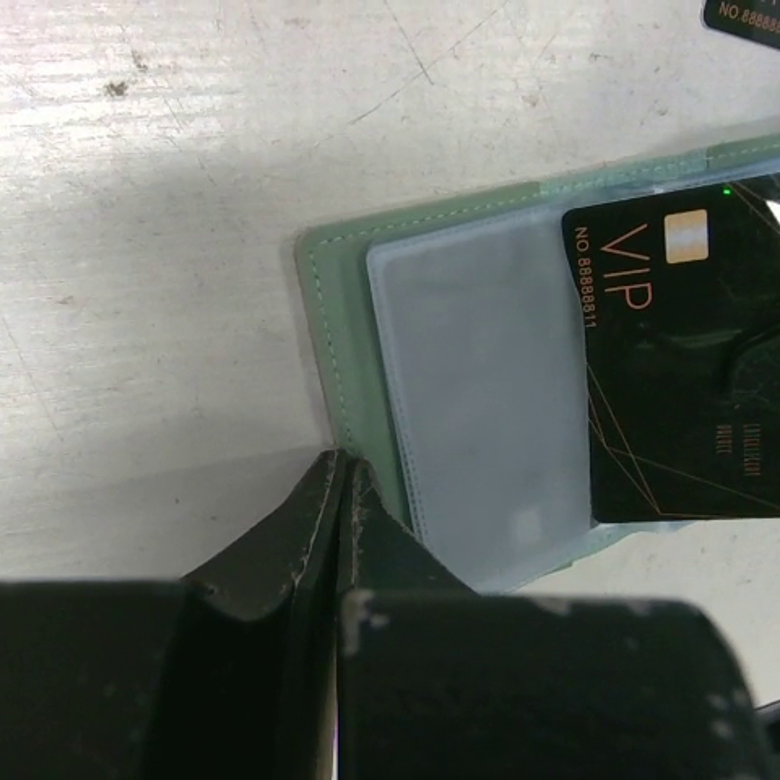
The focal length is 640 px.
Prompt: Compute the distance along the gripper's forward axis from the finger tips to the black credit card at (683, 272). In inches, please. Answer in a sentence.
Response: Along the tool axis, the black credit card at (683, 272) sits beyond the tool tip by 1.2 inches.

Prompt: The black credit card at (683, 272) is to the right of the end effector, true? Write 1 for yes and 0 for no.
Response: 1

